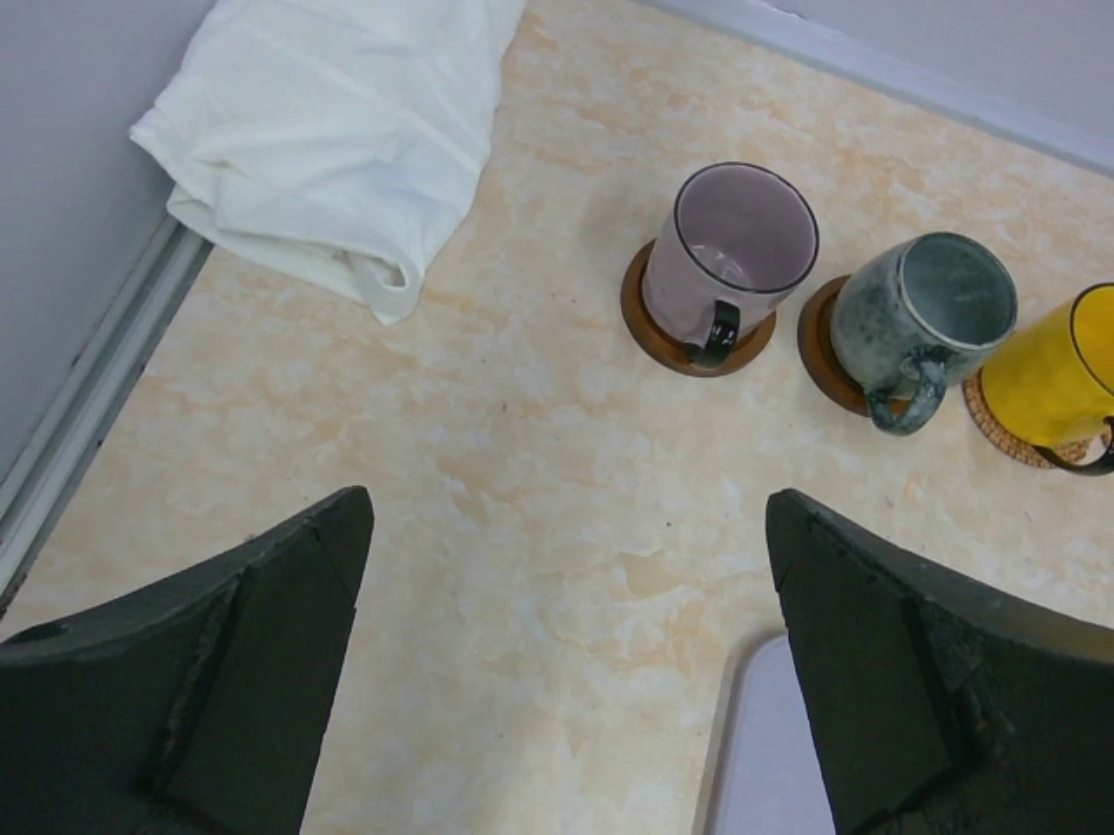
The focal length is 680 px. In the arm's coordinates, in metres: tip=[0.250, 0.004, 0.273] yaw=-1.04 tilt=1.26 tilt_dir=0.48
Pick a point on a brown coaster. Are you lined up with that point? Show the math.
Brown coaster: pixel (648, 334)
Where the gripper would land if it went straight down: (501, 620)
Offset right in the picture ≈ 0.089 m
Offset up in the picture ≈ 0.183 m
Picture right, in the arm's axes = (cos(yaw), sin(yaw)) = (cos(-1.04), sin(-1.04)) = (0.506, -0.862)
Picture up, in the arm's axes = (-sin(yaw), cos(yaw)) = (0.862, 0.506)
Move = offset right × picture right + offset up × picture up = 0.089 × (0.506, -0.862) + 0.183 × (0.862, 0.506) = (0.203, 0.016) m
New position = tip + move = (0.250, 0.004) + (0.203, 0.016) = (0.453, 0.020) m
Length of the move = √(0.203² + 0.016²) = 0.204 m
Lined up (within 0.02 m)? 0.204 ≥ 0.02, so no
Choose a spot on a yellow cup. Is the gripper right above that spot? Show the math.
Yellow cup: pixel (1050, 378)
Where the gripper would land if it went straight down: (501, 620)
Offset right in the picture ≈ 0.336 m
Offset up in the picture ≈ 0.146 m
Picture right, in the arm's axes = (cos(yaw), sin(yaw)) = (cos(-1.04), sin(-1.04)) = (0.506, -0.862)
Picture up, in the arm's axes = (-sin(yaw), cos(yaw)) = (0.862, 0.506)
Move = offset right × picture right + offset up × picture up = 0.336 × (0.506, -0.862) + 0.146 × (0.862, 0.506) = (0.296, -0.216) m
New position = tip + move = (0.250, 0.004) + (0.296, -0.216) = (0.546, -0.212) m
Length of the move = √(0.296² + (-0.216)²) = 0.366 m
Lined up (within 0.02 m)? 0.366 ≥ 0.02, so no
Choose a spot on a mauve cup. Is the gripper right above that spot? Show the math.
Mauve cup: pixel (737, 244)
Where the gripper would land if it went straight down: (501, 620)
Offset right in the picture ≈ 0.147 m
Offset up in the picture ≈ 0.244 m
Picture right, in the arm's axes = (cos(yaw), sin(yaw)) = (cos(-1.04), sin(-1.04)) = (0.506, -0.862)
Picture up, in the arm's axes = (-sin(yaw), cos(yaw)) = (0.862, 0.506)
Move = offset right × picture right + offset up × picture up = 0.147 × (0.506, -0.862) + 0.244 × (0.862, 0.506) = (0.285, -0.003) m
New position = tip + move = (0.250, 0.004) + (0.285, -0.003) = (0.535, 0.001) m
Length of the move = √(0.285² + (-0.003)²) = 0.285 m
Lined up (within 0.02 m)? 0.285 ≥ 0.02, so no
